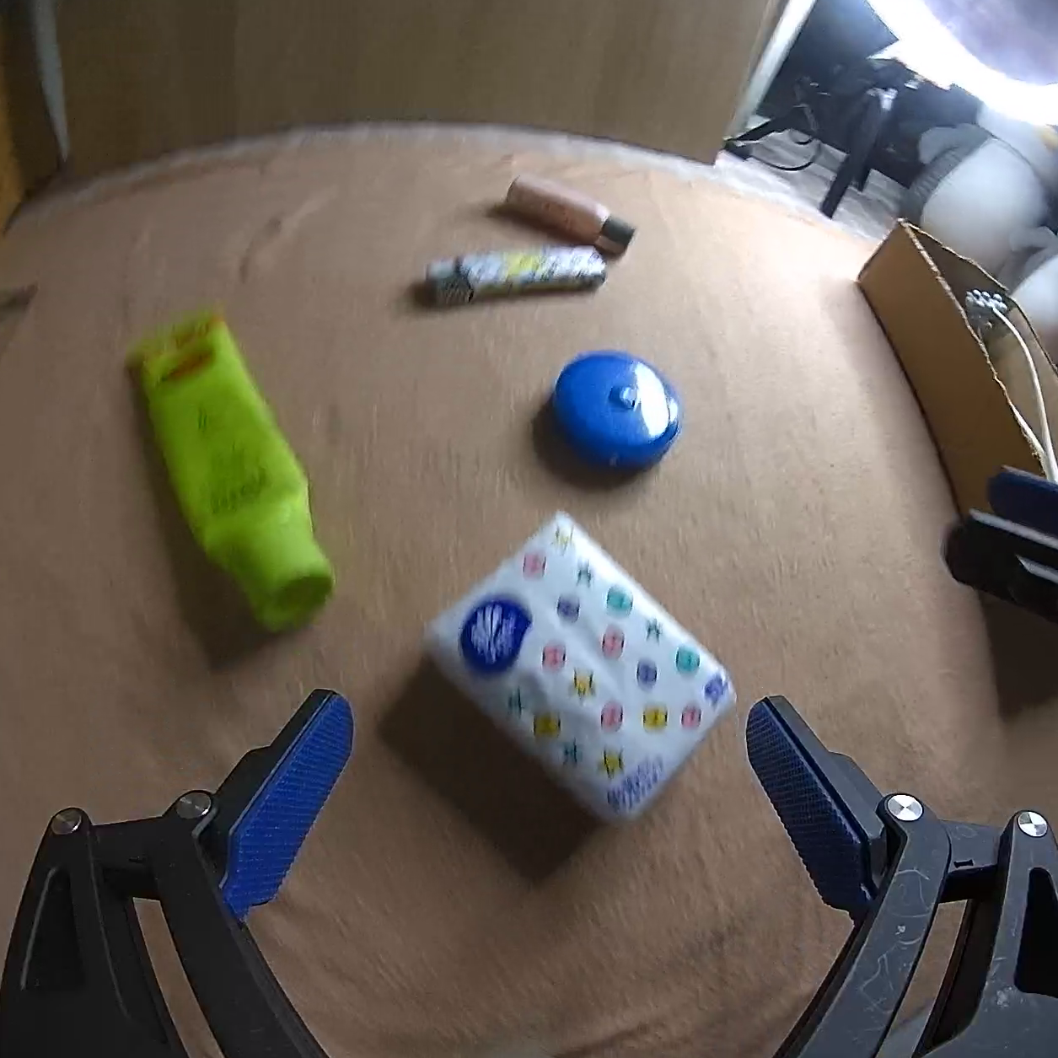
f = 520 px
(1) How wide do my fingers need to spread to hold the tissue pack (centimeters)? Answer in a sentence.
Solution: The real-world width of the tissue pack is close to 7.5 cm.
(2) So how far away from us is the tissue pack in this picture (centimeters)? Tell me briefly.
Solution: The camera depth at the tissue pack is 13.3 cm.
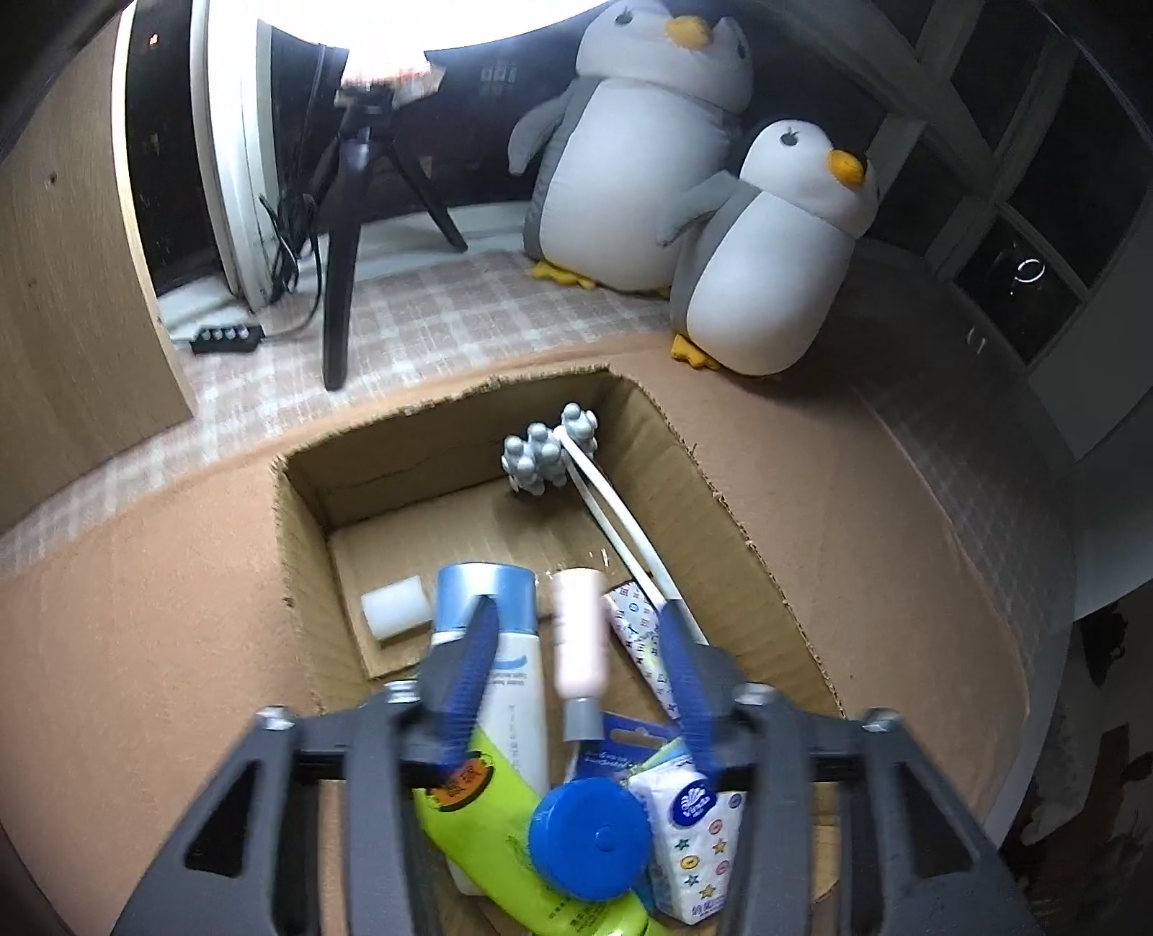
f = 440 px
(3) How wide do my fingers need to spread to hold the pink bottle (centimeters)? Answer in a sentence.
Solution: The real-world width of the pink bottle is close to 2.3 cm.
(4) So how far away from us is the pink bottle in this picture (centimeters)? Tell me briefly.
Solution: The camera depth at the pink bottle is 18.2 cm.
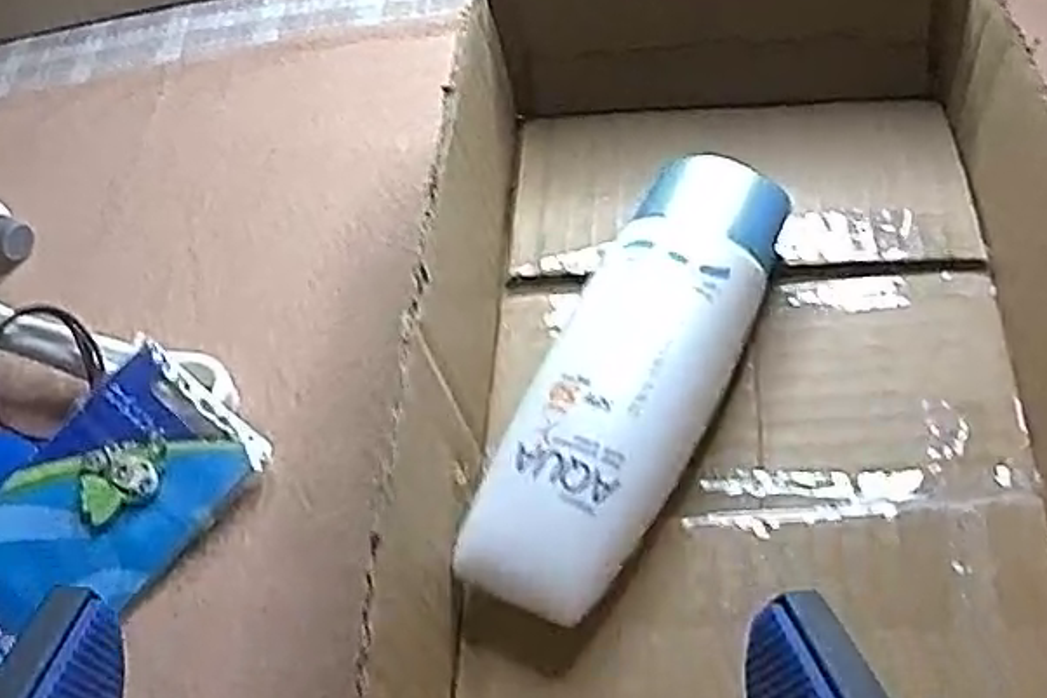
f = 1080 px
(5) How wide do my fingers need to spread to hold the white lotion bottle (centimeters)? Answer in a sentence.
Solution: The real-world width of the white lotion bottle is close to 4.6 cm.
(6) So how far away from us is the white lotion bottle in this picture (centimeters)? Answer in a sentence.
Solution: The camera depth at the white lotion bottle is 27.1 cm.
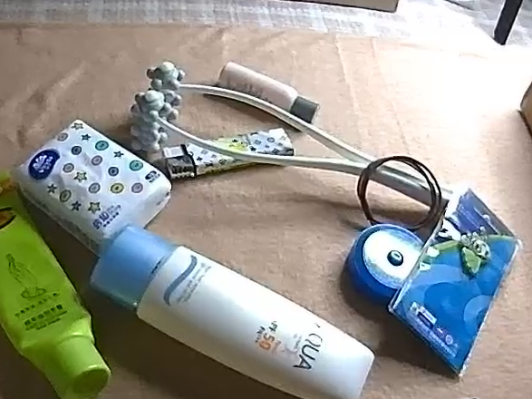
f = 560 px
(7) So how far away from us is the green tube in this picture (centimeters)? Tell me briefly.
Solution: The camera depth at the green tube is 28.2 cm.
